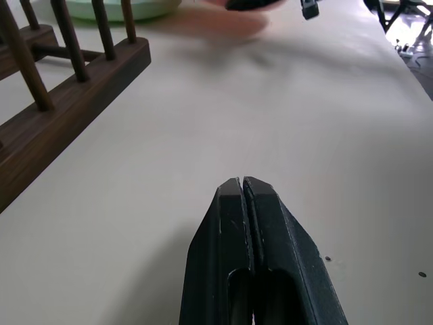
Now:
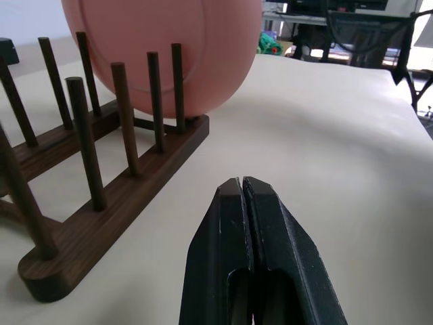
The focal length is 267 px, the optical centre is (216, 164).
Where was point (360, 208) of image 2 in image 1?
[323, 131]
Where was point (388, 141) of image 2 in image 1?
[355, 61]
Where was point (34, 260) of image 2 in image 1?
out of view
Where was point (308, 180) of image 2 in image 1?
[266, 105]
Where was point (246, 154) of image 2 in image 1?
[194, 80]
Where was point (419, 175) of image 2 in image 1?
[387, 94]
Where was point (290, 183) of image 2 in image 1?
[244, 109]
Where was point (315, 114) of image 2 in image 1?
[277, 36]
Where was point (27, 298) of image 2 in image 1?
out of view
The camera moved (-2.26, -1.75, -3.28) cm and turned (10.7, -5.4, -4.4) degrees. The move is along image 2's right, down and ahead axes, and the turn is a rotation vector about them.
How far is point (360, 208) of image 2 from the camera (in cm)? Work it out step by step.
In image 1: (323, 131)
Lens distortion: small
Without the rotation = (323, 131) rotated by (-10.7, 5.4, 4.4) degrees = (354, 190)
Parallax in y = 190 − 208 = -18 px
Pixels from centre = 190 − 164 = 26 px
Depth = (focal length × move down − pixels from centre × move ahead) / parallax = (267 × (-1.75) − 26 × (-3.28)) / (-18) = (-467.25 − (-85.28)) / (-18) = -381.97 / (-18) = 21.2 cm
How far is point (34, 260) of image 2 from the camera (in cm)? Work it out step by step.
In image 1: out of view, so can't triangulate
Depth ≈ 13.5 cm
